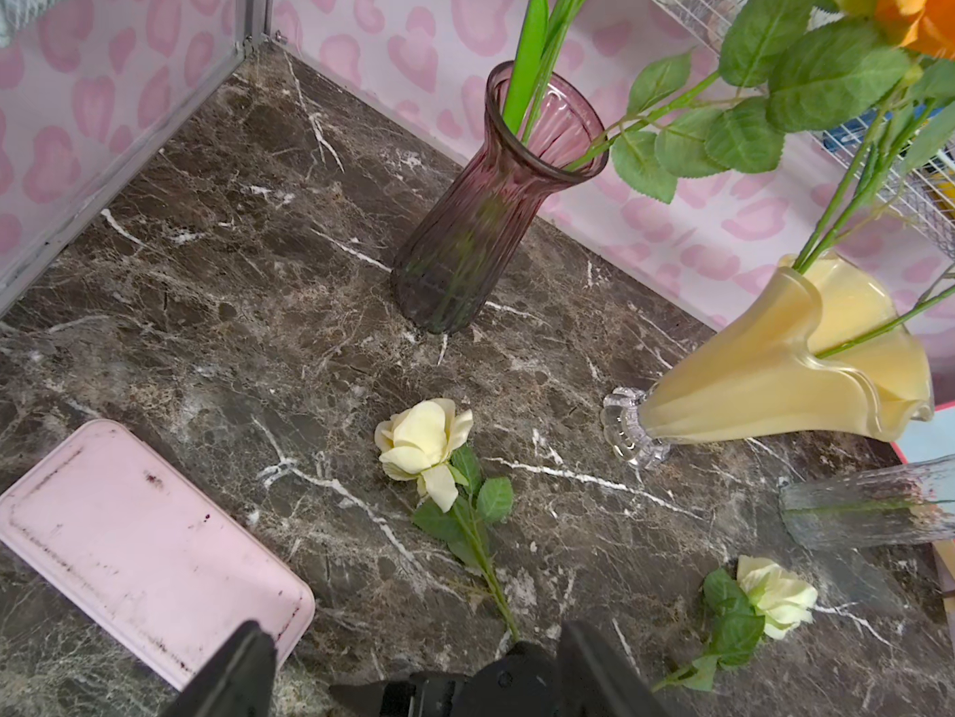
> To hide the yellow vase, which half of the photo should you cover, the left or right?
right
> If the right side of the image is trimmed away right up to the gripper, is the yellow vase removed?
yes
